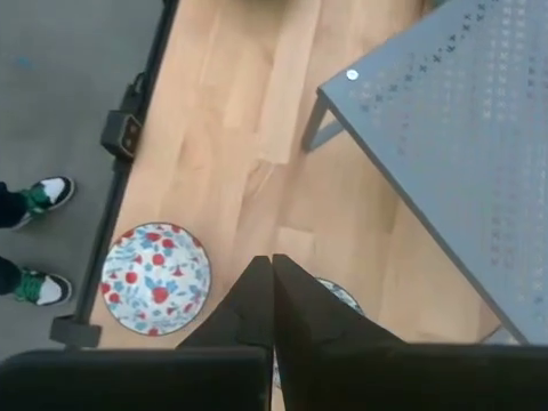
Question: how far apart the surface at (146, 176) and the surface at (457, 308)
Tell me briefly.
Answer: 40.6 centimetres or so.

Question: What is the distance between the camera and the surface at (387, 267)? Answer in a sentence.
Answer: It's about 45.3 centimetres away.

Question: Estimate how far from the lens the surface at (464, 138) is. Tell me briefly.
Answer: 32.6 centimetres, roughly.

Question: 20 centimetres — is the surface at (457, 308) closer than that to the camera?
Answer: nope

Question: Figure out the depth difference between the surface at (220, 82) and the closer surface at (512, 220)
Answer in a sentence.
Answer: My estimate is 18.0 centimetres.

